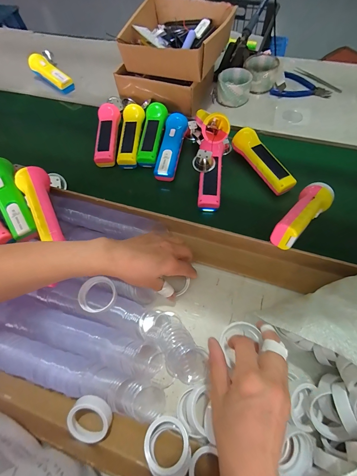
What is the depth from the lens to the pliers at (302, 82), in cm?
60.0
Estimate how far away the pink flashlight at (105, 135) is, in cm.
53.1
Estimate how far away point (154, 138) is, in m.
0.50
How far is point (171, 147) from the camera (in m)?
0.48
